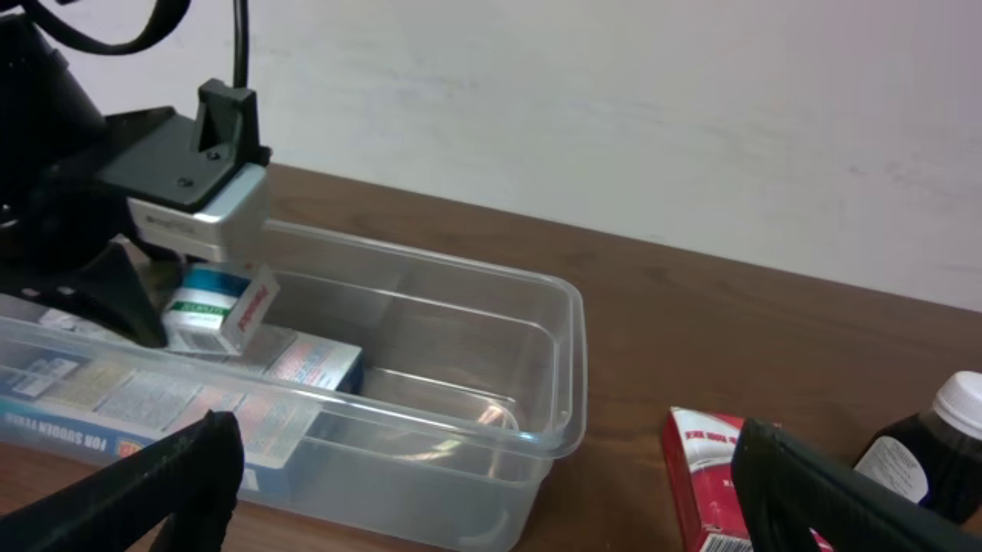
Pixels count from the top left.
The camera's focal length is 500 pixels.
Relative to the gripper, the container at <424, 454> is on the left.
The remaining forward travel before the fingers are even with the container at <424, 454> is 9.1 centimetres.
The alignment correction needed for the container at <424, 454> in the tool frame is 2.7 centimetres to the left and 8.9 centimetres down.
